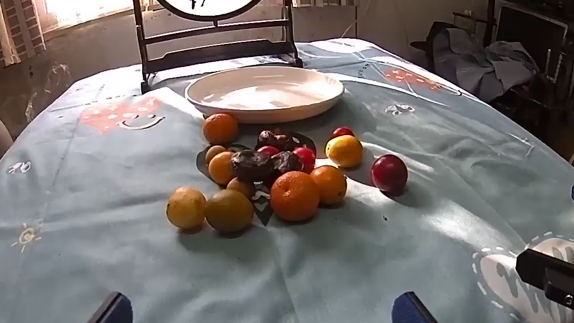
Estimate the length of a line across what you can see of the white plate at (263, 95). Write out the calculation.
True size ≈ 25.7 cm
Opposite edges: (185, 96), (343, 93)
Size in pixels = √((343 - 185)² + (96 - 93)²) = 158 px
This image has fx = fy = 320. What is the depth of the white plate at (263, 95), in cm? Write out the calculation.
Distance = focal length · true size / size in pixels = 320 · 25.7 / 158 = 52.1 cm
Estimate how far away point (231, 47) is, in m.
0.688
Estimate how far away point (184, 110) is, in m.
0.513
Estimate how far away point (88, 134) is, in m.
0.463
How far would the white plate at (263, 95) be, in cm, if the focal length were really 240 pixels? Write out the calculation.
Distance = focal length · true size / size in pixels = 240 · 25.7 / 158 = 39.0 cm
